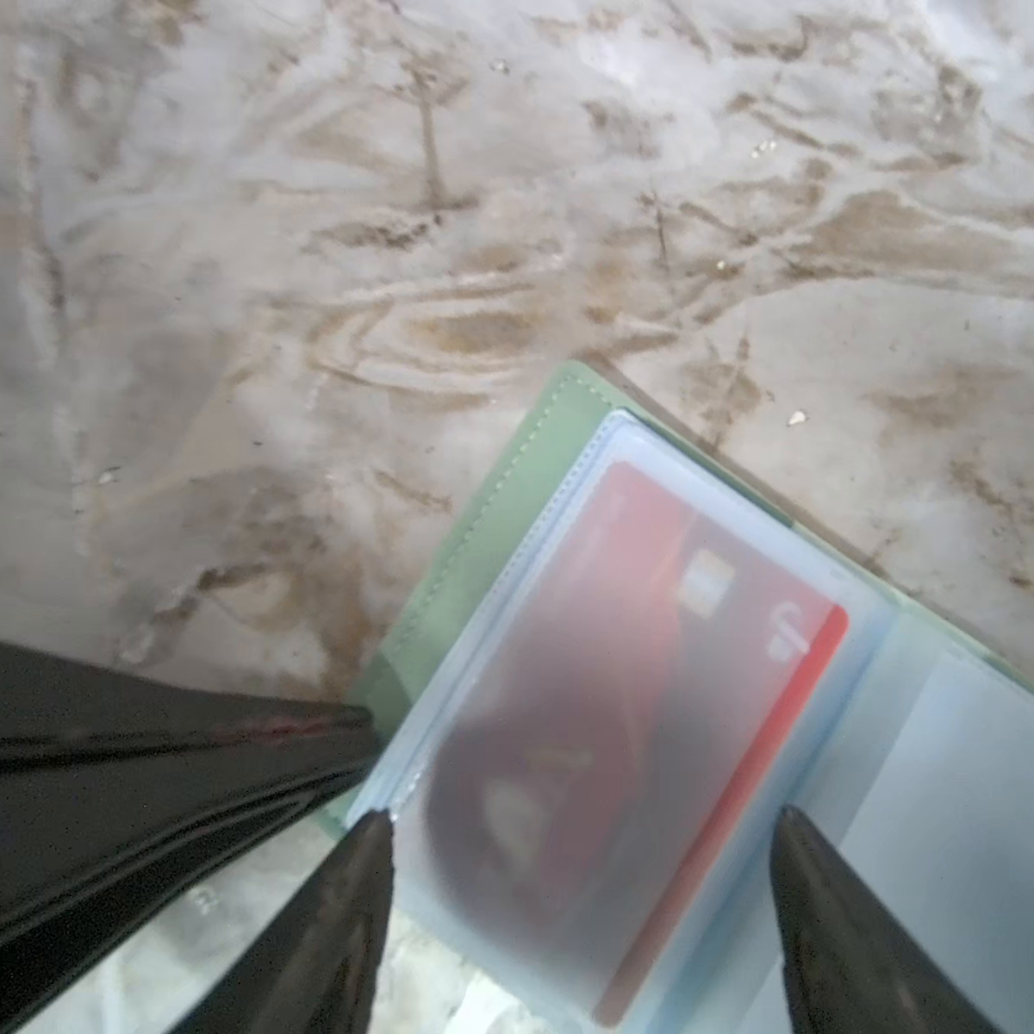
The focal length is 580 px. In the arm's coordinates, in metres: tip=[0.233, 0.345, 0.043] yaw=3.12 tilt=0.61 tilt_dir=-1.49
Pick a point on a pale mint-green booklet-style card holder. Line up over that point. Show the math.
Pale mint-green booklet-style card holder: at (644, 669)
Going straight down, the gripper lands at: (584, 792)
Offset right in the image ≈ 0.013 m
Offset up in the image ≈ 0.022 m
Image right, in the arm's axes = (cos(yaw), sin(yaw)) = (cos(3.12), sin(3.12)) = (-1.000, 0.022)
Image up, in the arm's axes = (-sin(yaw), cos(yaw)) = (-0.022, -1.000)
Move = offset right * image right + offset up * image up = 0.013 * (-1.000, 0.022) + 0.022 * (-0.022, -1.000) = (-0.013, -0.022) m
Target = tip + move = (0.233, 0.345) + (-0.013, -0.022) = (0.220, 0.323) m
Length of the move = sqrt((-0.013)^2 + (-0.022)^2) = 0.026 m
Lined up to begin with (within 0.02 m)? 0.026 >= 0.02, so no
